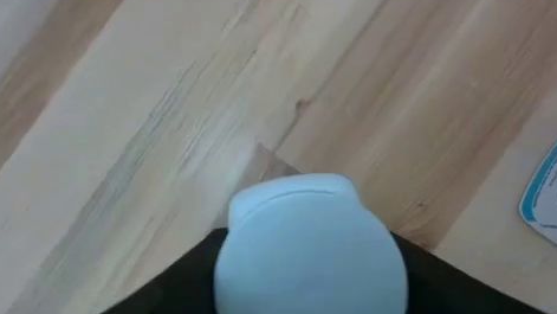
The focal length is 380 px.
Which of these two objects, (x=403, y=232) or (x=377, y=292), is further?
(x=403, y=232)

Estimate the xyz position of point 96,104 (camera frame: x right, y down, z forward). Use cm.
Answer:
(-8.4, -2.4, 17.4)

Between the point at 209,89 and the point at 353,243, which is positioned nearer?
the point at 353,243

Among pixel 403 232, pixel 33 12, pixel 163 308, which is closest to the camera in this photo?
pixel 163 308

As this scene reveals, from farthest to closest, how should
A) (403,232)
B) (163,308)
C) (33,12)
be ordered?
(33,12), (403,232), (163,308)

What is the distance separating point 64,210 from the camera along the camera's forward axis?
168 millimetres

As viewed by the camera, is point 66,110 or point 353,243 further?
point 66,110

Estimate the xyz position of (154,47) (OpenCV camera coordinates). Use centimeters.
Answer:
(-5.7, -5.0, 17.6)

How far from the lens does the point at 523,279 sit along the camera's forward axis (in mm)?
154

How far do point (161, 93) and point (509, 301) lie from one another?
152 millimetres

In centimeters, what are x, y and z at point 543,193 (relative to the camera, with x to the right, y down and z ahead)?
(9.8, 1.4, 14.4)

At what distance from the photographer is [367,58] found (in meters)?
0.170

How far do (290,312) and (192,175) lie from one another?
0.336 ft

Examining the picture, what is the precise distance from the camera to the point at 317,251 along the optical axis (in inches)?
3.05

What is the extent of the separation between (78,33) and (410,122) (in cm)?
15.7

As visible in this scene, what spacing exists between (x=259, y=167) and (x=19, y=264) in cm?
11.9

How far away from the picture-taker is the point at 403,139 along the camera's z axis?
0.164 metres

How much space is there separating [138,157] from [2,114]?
0.071m

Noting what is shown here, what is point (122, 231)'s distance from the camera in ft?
0.543

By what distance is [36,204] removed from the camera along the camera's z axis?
0.556 feet

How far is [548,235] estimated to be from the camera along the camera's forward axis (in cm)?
14.9

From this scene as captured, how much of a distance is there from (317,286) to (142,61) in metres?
0.140

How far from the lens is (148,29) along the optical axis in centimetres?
17.8
